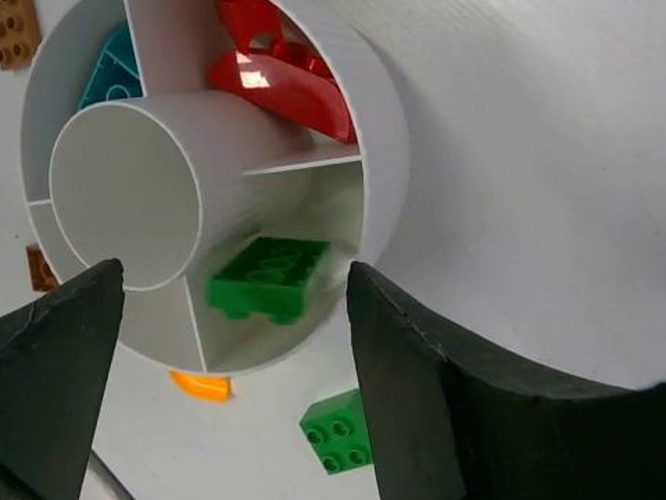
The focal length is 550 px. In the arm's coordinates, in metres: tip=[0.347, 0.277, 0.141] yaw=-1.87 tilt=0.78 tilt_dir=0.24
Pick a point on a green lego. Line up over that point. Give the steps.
Green lego: at (269, 279)
Where the gripper would land: (351, 200)
Offset right in the picture: about -0.005 m
Offset up in the picture: about -0.014 m
Picture right, in the arm's axes = (cos(yaw), sin(yaw)) = (cos(-1.87), sin(-1.87)) = (-0.295, -0.956)
Picture up, in the arm's axes = (-sin(yaw), cos(yaw)) = (0.956, -0.295)
Move = offset right * picture right + offset up * picture up = -0.005 * (-0.295, -0.956) + (-0.014) * (0.956, -0.295) = (-0.012, 0.009) m
Target = tip + move = (0.347, 0.277) + (-0.012, 0.009) = (0.335, 0.286) m
Distance to move = sqrt((-0.012)^2 + 0.009^2) = 0.015 m
Lined up before the move (within 0.02 m)? 0.015 < 0.02, so yes
